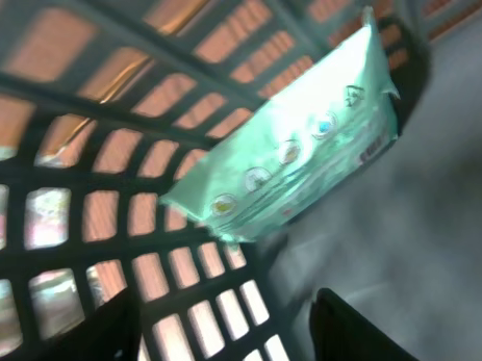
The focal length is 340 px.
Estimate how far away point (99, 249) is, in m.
0.146
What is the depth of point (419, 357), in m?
0.182
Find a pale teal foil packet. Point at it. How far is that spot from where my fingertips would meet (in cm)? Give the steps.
Where the fingertips would meet: at (220, 307), depth: about 9.5 cm
Pale teal foil packet: at (323, 126), depth: about 13.8 cm
Ahead = object depth - fingertip depth = 13.8 - 9.5 = 4.3 cm
Right of the fingertips: about 4.2 cm
Down from the fingertips: about -5.9 cm
Total distance = sqrt(ahead^2 + right^2 + down^2) = sqrt(4.3^2 + 4.2^2 + (-5.9)^2) = 8.4 cm
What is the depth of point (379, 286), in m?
0.192
